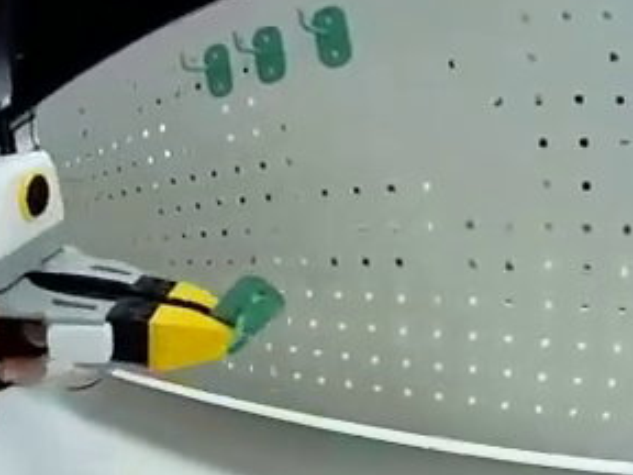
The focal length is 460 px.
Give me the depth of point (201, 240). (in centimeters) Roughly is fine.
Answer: 41 centimeters
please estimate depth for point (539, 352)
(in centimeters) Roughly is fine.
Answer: 28 centimeters
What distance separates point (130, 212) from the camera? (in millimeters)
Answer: 455 millimeters
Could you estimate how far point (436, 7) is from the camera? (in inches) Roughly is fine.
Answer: 10 inches
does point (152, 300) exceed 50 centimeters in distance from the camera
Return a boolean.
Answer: False
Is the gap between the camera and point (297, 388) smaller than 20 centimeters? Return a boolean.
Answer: False
